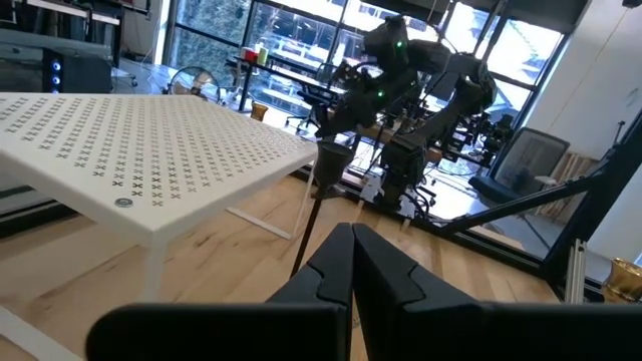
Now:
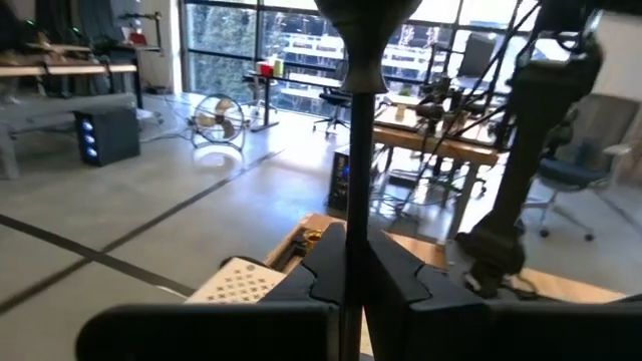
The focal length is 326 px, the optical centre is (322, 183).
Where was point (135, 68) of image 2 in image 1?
[118, 24]
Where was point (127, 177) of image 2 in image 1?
hidden
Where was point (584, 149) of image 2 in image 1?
[520, 178]
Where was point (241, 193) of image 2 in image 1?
hidden
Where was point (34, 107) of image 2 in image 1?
[1, 35]
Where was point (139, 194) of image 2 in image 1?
hidden
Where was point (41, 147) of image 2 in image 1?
out of view
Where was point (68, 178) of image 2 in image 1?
hidden
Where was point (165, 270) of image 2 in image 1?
hidden
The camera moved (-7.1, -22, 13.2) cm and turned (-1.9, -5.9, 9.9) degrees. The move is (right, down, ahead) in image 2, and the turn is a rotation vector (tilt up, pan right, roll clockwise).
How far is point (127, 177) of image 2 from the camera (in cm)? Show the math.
Match in image 1: hidden, so can't triangulate
Depth ≈ 292.6 cm
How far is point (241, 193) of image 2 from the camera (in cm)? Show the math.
Match in image 1: hidden, so can't triangulate
Depth ≈ 291.6 cm
